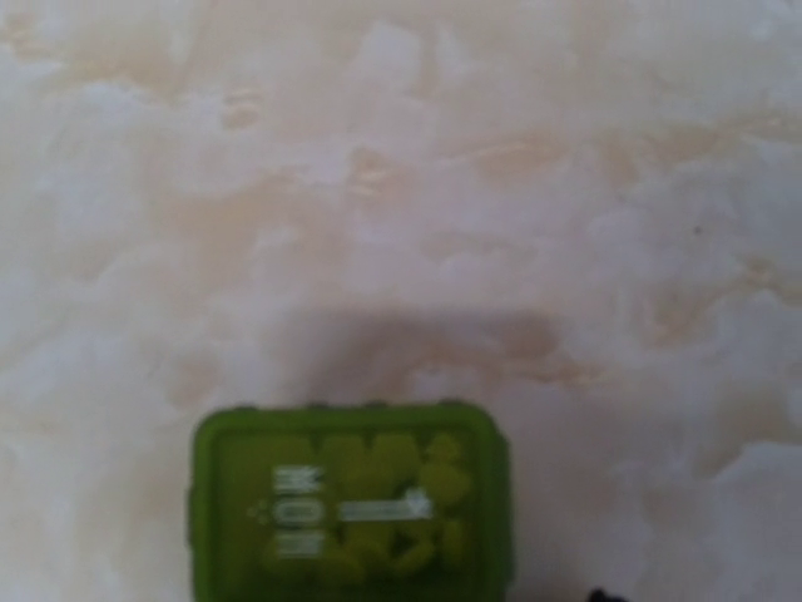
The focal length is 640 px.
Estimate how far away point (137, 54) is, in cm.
12.3
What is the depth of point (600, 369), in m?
0.106
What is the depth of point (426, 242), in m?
0.112
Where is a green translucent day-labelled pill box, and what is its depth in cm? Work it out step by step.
Position in the image: (374, 502)
Endpoints: (189, 502), (509, 502)
Span in pixels = 509 - 189 = 320 px
True span ≈ 4.1 cm
Distance = focal length * true span / span in pixels = 640 * 4.1 / 320 = 8.2 cm
